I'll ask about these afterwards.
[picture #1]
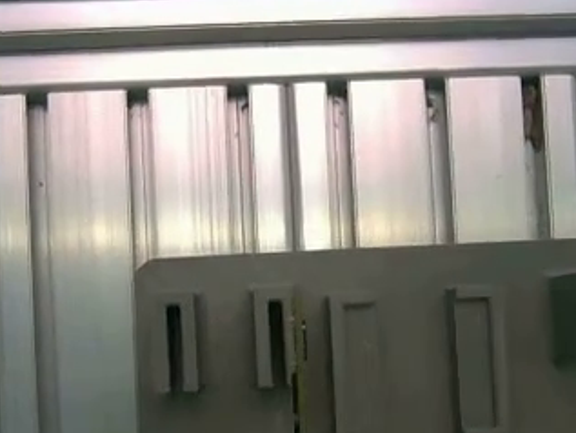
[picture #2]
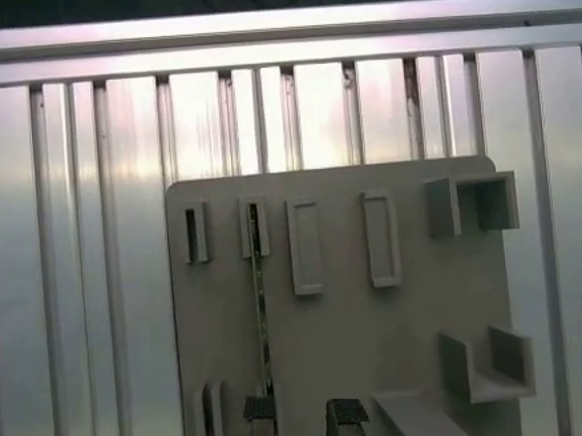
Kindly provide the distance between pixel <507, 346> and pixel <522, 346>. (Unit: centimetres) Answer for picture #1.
0.6 cm
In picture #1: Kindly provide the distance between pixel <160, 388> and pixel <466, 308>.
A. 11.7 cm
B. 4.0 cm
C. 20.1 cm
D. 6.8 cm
A
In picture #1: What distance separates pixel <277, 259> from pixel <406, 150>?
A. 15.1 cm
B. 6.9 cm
B
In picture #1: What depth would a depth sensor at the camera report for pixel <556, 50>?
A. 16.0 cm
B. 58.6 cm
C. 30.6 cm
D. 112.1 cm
C
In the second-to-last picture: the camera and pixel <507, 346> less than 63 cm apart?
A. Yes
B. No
A
